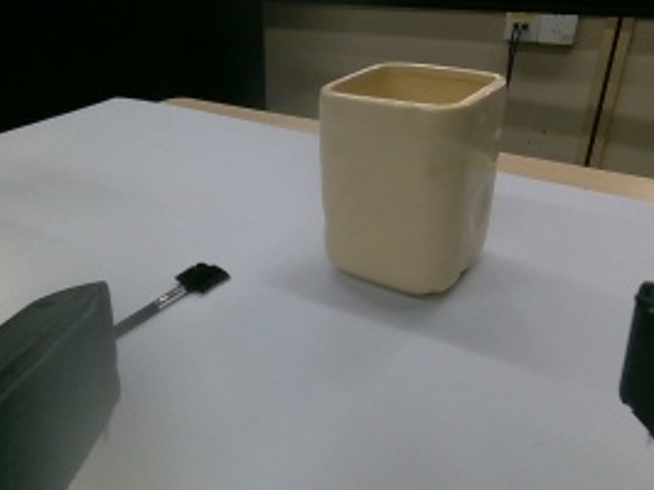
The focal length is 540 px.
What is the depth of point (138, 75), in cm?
121.1
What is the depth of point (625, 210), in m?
0.39
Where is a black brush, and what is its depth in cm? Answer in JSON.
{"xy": [175, 294], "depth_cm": 31.6}
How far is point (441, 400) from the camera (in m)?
0.24
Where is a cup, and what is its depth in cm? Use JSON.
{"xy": [409, 176], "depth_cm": 26.2}
